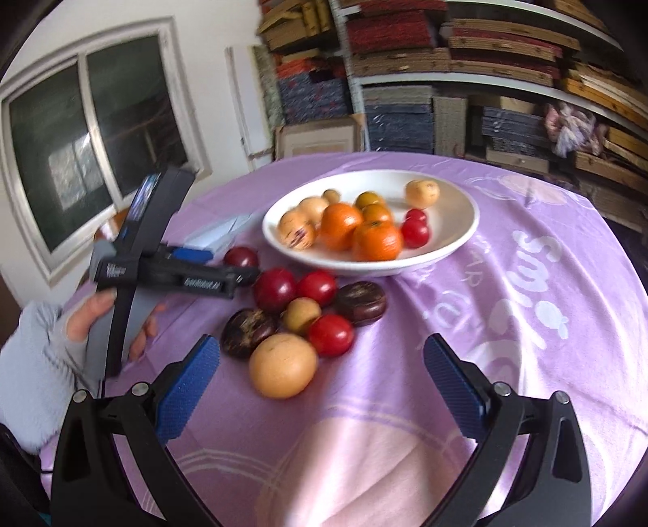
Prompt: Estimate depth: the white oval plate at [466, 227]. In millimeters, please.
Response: 217

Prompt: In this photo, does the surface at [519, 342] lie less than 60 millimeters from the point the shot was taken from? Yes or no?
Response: no

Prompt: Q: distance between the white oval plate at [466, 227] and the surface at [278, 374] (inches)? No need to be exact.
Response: 8

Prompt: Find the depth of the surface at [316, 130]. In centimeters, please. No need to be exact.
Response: 135

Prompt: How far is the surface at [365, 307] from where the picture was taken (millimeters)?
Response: 174

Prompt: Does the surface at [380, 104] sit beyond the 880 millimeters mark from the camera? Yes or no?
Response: yes

